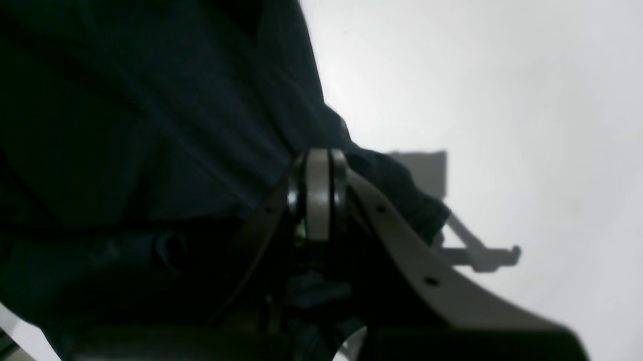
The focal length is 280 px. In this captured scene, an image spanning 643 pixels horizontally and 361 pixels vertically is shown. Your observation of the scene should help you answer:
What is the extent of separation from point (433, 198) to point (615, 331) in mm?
190

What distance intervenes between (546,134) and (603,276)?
0.12 metres

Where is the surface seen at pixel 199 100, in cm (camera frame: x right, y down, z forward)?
(-7.8, -5.1, 17.4)

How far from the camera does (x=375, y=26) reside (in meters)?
0.17

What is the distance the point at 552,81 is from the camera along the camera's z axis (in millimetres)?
170

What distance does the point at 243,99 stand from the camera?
0.17 meters

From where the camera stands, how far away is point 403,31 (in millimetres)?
170

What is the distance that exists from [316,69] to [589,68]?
6.61 inches

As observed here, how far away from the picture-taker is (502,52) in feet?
0.55

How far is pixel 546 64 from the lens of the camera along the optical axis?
16.8 centimetres

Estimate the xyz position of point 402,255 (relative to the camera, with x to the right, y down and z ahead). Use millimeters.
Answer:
(19, 18, 64)

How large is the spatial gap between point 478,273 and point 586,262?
7.7 centimetres

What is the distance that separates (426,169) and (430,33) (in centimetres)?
8.6

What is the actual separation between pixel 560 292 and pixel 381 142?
7.15 inches

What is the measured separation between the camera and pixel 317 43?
0.574ft

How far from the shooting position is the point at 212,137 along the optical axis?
17.8 cm

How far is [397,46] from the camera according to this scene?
0.566ft

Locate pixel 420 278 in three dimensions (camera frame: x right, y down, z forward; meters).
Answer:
(0.020, 0.020, 0.057)
